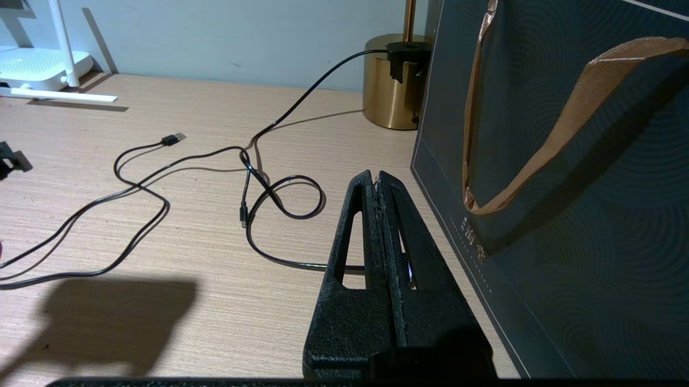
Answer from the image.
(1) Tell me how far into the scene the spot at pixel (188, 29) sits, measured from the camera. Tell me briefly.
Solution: Close to 23.9 in.
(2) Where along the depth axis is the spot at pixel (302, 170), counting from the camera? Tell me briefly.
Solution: 18.4 in, roughly.
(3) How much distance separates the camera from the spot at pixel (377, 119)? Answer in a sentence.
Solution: The camera is 21.5 in from the spot at pixel (377, 119).
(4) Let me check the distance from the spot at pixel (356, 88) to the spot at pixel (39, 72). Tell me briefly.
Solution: 21.4 in or so.
